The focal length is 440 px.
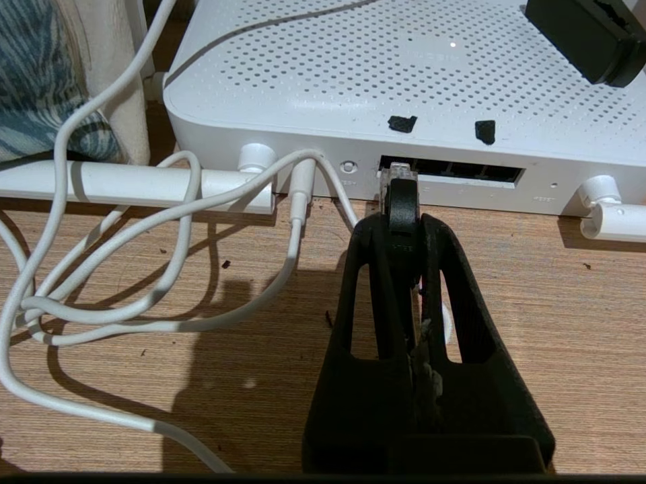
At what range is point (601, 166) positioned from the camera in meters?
0.155

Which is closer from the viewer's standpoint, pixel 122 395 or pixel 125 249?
pixel 122 395

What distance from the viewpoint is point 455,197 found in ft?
0.574

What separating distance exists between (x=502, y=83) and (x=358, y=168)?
6.9 cm

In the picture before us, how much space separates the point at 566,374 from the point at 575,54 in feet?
0.432

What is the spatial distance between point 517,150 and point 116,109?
0.140 meters

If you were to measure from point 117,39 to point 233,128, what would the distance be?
44 millimetres

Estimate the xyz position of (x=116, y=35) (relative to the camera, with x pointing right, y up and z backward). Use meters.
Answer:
(-0.065, 0.066, -0.147)

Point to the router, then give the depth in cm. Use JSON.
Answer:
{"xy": [417, 74], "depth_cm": 17.1}

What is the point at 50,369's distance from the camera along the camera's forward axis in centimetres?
14.3

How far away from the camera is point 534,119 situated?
0.161 m

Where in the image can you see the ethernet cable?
(402, 202)

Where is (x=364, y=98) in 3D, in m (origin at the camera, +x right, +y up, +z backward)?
(0.016, 0.053, -0.162)

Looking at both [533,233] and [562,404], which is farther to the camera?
[533,233]

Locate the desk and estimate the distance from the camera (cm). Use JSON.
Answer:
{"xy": [605, 349], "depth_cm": 14.8}

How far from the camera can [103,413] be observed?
122 millimetres

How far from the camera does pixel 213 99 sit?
0.161 meters

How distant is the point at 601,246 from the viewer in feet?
0.565

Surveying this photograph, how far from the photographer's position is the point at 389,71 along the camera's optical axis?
17.2 centimetres
